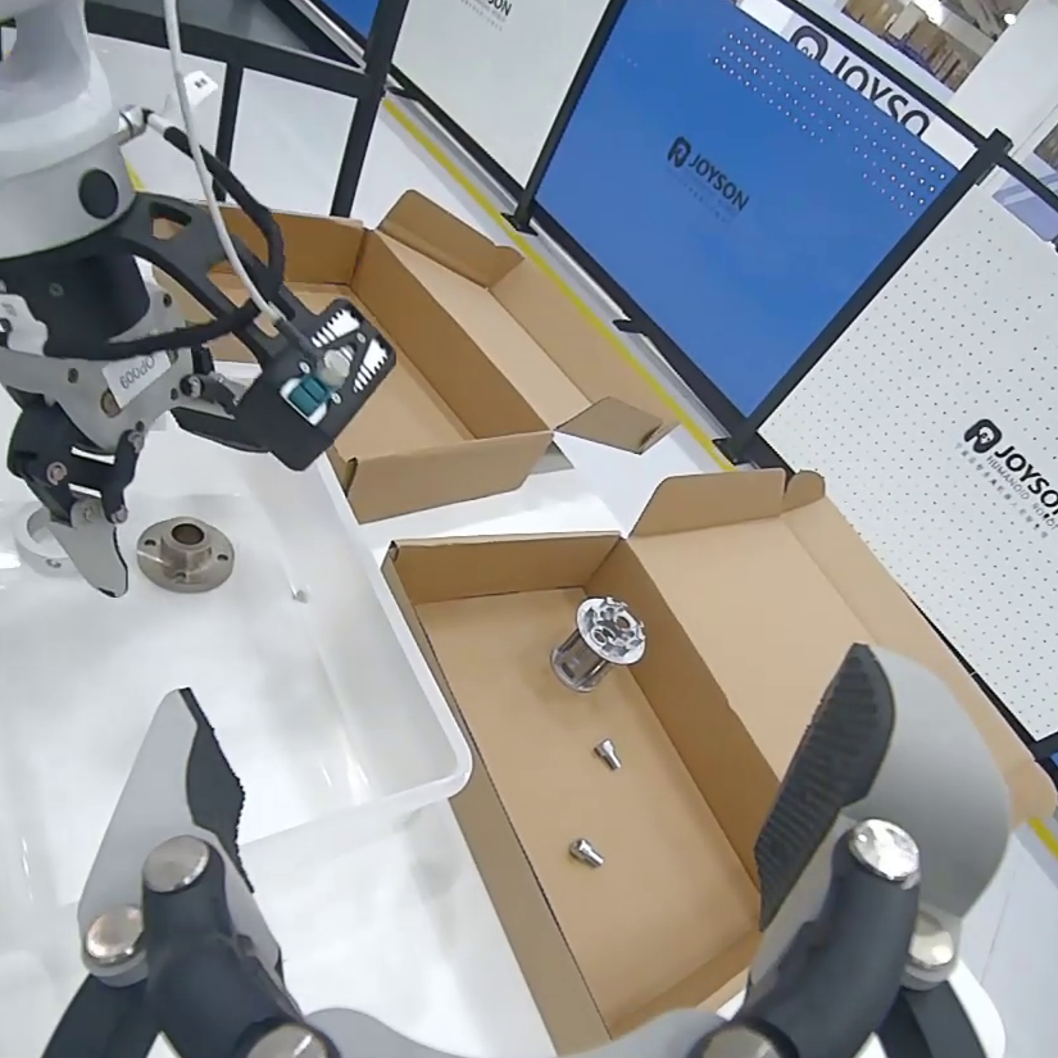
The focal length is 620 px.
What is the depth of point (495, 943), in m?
0.33
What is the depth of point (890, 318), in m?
1.80
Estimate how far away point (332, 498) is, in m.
0.35
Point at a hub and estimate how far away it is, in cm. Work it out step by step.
Location: (182, 550)
Opposite edges: (185, 516), (185, 593)
Span in the image = 593 - 516 = 77 px
Actual span ≈ 4.8 cm
Distance from the camera = focal length * actual span / span in the image = 620 * 4.8 / 77 = 38.6 cm
